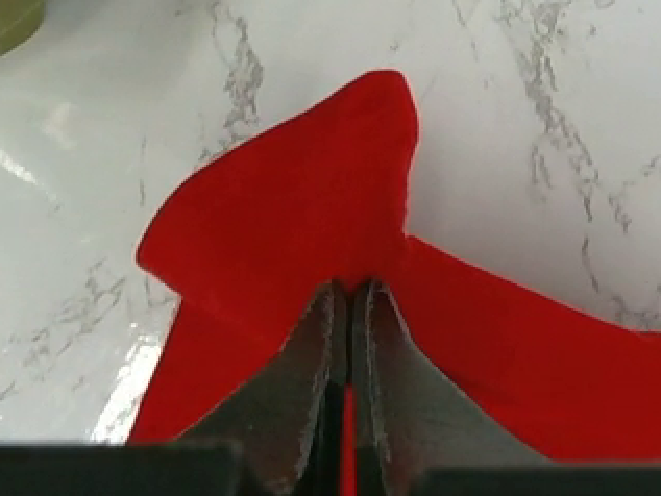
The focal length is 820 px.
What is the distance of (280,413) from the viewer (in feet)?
0.290

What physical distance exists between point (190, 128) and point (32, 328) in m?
0.075

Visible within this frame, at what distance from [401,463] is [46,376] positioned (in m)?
0.189

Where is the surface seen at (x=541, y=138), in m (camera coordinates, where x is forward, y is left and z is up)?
(0.255, -0.067, 0.035)

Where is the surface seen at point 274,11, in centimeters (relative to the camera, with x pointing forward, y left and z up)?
(25.7, 1.8, 7.5)

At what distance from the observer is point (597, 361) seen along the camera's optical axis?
206 millimetres

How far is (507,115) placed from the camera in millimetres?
256

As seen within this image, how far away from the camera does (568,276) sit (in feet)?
0.819

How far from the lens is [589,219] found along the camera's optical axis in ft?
0.828

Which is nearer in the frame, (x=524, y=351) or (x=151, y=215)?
(x=524, y=351)

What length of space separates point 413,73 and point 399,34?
0.046 ft

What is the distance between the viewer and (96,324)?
24.2cm

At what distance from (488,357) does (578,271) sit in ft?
0.189

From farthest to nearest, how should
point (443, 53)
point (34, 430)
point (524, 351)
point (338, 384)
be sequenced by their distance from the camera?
1. point (443, 53)
2. point (34, 430)
3. point (524, 351)
4. point (338, 384)

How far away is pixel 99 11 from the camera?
255 millimetres

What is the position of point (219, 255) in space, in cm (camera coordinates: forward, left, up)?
(20.4, 2.7, -0.2)

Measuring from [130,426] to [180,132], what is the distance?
88mm

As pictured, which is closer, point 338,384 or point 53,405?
point 338,384

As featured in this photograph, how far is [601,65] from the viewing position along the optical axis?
0.260 meters

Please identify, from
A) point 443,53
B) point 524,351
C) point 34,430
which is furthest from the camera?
point 443,53

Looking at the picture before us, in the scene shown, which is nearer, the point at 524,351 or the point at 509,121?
the point at 524,351

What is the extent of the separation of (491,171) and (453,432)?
0.180m

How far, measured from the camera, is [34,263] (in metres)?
0.243
